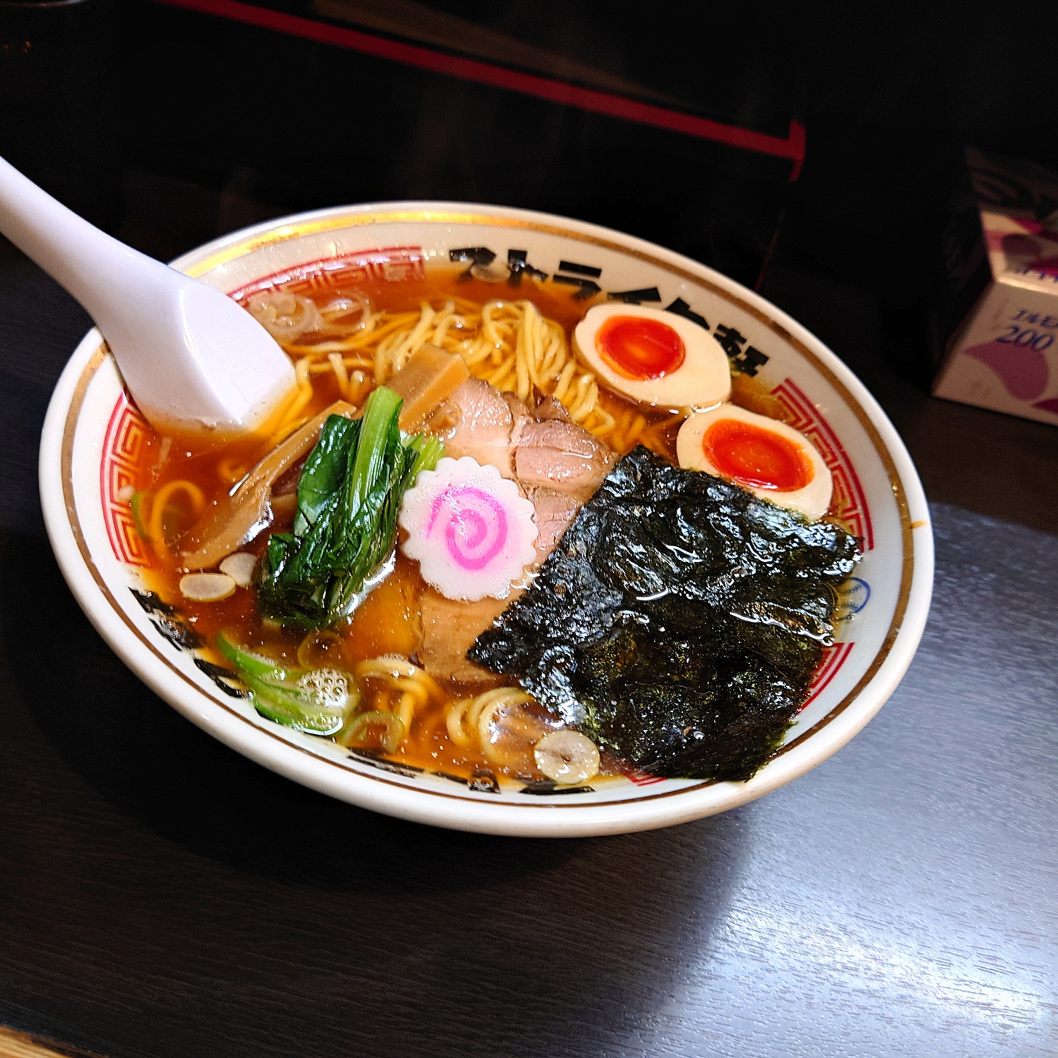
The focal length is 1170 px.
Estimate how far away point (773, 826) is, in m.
0.265
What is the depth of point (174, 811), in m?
0.245
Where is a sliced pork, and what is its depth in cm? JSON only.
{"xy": [562, 458], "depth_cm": 31.0}
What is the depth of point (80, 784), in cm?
24.7
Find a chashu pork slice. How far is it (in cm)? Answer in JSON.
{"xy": [457, 636], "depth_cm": 27.2}
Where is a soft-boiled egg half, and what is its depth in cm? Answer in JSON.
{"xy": [653, 356], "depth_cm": 33.6}
